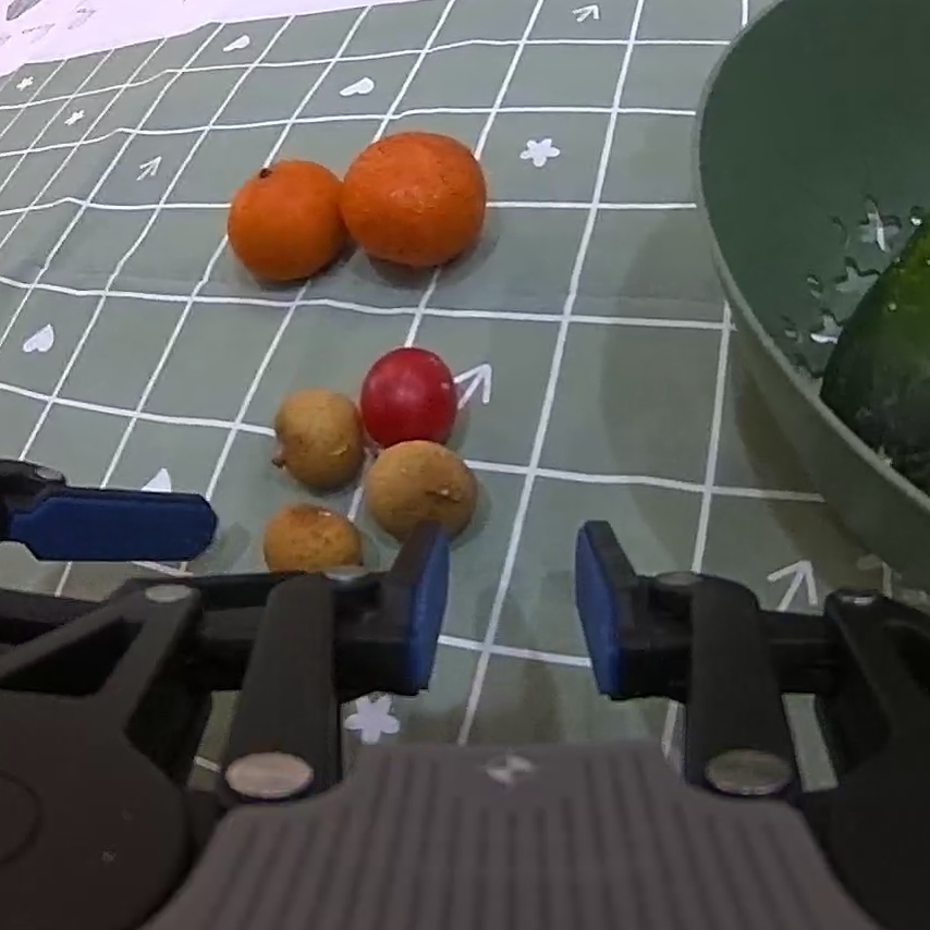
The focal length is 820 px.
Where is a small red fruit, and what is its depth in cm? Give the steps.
Pixel: (405, 391)
Edges: (359, 400), (456, 393)
Span in pixels = sqrt((456 - 359)^2 + (400 - 393)^2) = 97 px
True span: about 2.6 cm
Distance = focal length * true span / span in pixels = 820 * 2.6 / 97 = 22.0 cm
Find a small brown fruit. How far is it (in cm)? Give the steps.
Pixel: (417, 479)
Edges: (365, 492), (476, 486)
Span in pixels = sqrt((476 - 365)^2 + (492 - 486)^2) = 111 px
True span: about 2.8 cm
Distance = focal length * true span / span in pixels = 820 * 2.8 / 111 = 20.7 cm
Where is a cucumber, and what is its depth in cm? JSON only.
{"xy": [919, 356], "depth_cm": 12.9}
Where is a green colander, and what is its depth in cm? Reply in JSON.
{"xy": [907, 72], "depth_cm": 20.8}
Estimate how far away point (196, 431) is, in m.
0.25
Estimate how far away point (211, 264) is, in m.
0.29
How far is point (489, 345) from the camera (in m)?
0.24
